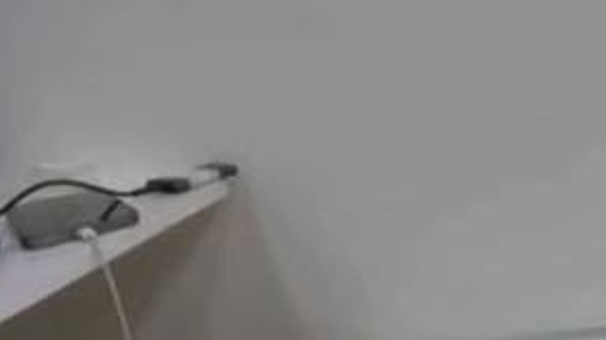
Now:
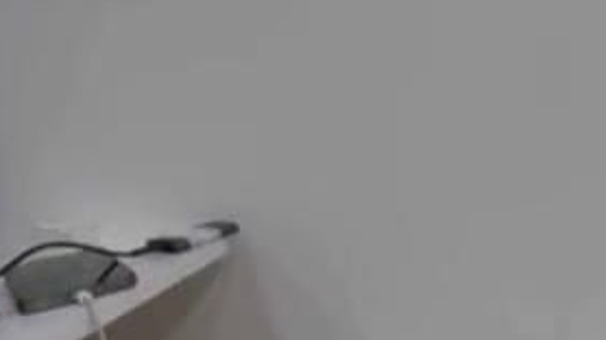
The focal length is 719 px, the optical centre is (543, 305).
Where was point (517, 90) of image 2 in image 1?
[517, 28]
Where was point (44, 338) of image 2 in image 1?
[51, 272]
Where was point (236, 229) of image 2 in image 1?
[235, 171]
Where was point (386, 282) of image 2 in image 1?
[387, 223]
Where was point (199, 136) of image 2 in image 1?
[196, 75]
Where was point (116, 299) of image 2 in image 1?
[120, 236]
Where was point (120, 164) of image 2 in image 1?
[117, 104]
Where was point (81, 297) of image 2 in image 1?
[85, 234]
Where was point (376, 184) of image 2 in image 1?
[375, 124]
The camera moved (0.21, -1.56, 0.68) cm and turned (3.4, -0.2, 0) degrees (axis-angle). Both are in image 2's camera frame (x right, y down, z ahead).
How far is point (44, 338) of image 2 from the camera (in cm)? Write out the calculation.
Match in image 1: (51, 272)
Lens distortion: too large to triangulate
Depth by eye: about 47.5 cm
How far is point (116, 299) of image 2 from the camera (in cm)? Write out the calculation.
Match in image 1: (120, 236)
Lens distortion: small
With the camera's turn undone = (120, 236) rotated by (-3.4, 0.2, 0) degrees = (125, 279)
Shift in y = 279 - 299 = -20 px
Pixels from centre = 279 - 305 = -26 px
Depth = (focal length * move down - pixels from centre * move ahead) / shift = (719 * (-1.56) - (-26) * 0.68) / (-20) = (-1121.64 - (-17.68)) / (-20) = -1103.96 / (-20) = 55.2 cm
